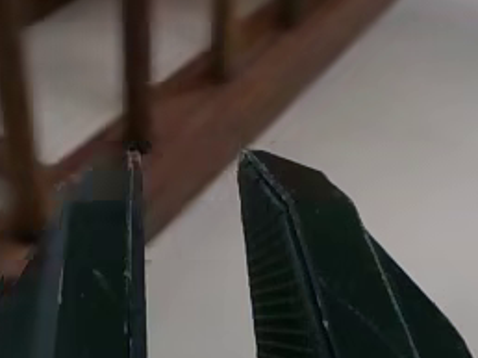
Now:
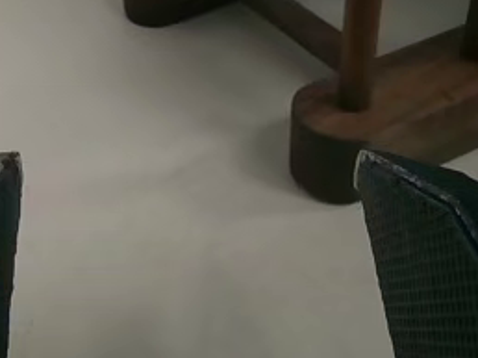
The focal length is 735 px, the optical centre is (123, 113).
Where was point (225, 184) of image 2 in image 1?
out of view
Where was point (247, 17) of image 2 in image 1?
out of view
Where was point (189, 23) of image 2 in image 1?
out of view
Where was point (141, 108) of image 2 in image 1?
out of view
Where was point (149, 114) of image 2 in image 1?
out of view
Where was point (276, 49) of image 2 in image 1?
out of view
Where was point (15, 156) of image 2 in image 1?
on the gripper
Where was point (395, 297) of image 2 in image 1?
on the gripper
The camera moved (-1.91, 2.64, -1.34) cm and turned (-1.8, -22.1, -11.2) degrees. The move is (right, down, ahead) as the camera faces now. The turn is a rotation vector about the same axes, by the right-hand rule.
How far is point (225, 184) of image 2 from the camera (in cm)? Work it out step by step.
In image 1: out of view, so can't triangulate
Estimated depth ≈ 17.9 cm
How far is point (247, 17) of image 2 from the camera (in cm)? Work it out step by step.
In image 1: out of view, so can't triangulate
Estimated depth ≈ 24.4 cm
